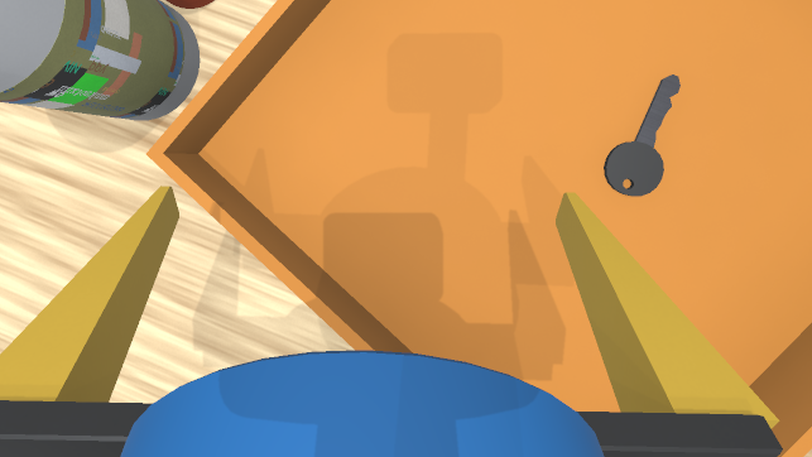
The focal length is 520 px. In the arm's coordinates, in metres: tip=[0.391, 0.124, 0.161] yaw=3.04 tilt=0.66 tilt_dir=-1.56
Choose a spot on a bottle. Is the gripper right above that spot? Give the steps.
Bottle: at (33, 14)
Where the gripper would land if it went straight down: (383, 188)
Error right in the picture ≈ -0.081 m
Error up in the picture ≈ 0.046 m
Picture right, in the arm's axes = (cos(yaw), sin(yaw)) = (cos(3.04), sin(3.04)) = (-0.995, 0.101)
Picture up, in the arm's axes = (-sin(yaw), cos(yaw)) = (-0.101, -0.995)
Move = error right × picture right + error up × picture up = -0.081 × (-0.995, 0.101) + 0.046 × (-0.101, -0.995) = (0.076, -0.054) m
Goal = tip + move = (0.391, 0.124) + (0.076, -0.054) = (0.467, 0.070) m
Distance to move = √(0.076² + (-0.054)²) = 0.093 m
Lined up (within 0.02 m)? 0.093 ≥ 0.02, so no
